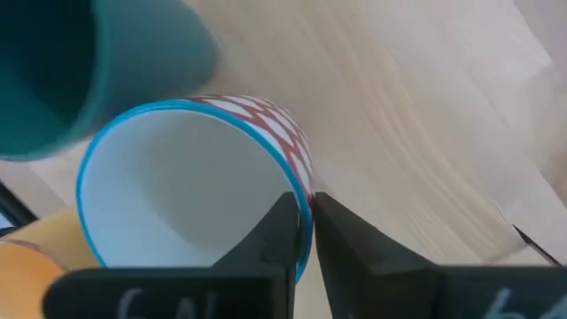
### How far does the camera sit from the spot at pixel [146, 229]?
About 13 cm.

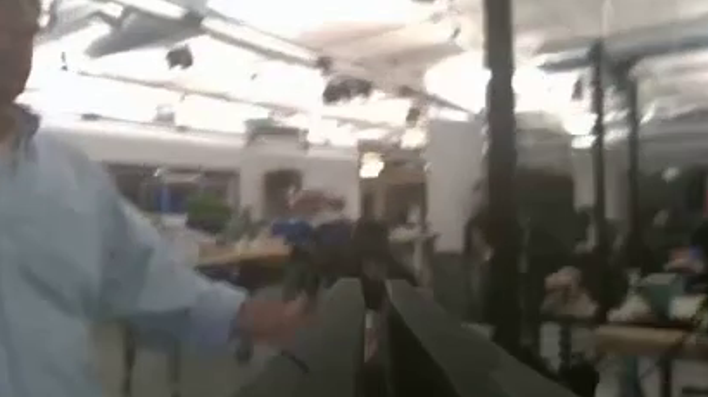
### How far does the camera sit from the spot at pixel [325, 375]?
About 7 cm.

